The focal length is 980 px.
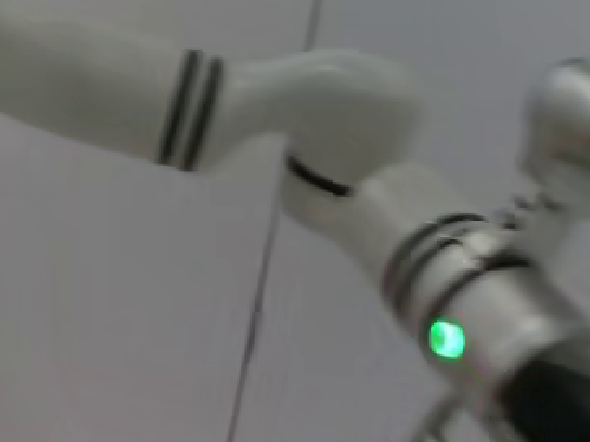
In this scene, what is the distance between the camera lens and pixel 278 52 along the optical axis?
29.44 inches

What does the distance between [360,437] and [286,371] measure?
0.081 metres

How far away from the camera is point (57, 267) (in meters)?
0.735

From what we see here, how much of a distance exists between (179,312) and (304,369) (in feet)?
0.353

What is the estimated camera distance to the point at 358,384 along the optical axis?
777 mm

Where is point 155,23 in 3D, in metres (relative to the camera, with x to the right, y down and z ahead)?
(-0.103, -0.145, 0.730)

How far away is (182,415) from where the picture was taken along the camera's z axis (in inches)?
29.76

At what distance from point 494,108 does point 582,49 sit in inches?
3.46

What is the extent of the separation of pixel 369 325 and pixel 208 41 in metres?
0.252

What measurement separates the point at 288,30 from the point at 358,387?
28.4 cm

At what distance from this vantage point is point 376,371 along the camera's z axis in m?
0.779

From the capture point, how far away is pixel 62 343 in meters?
0.738

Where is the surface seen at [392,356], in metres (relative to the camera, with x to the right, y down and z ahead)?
(0.078, 0.108, 0.780)

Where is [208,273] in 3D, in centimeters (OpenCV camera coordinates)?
(-6.6, 4.1, 75.5)

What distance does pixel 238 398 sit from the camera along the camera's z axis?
76.2 centimetres

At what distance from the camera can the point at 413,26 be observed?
0.766 m

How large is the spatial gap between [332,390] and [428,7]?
0.310 metres

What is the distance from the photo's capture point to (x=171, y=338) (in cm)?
75.2
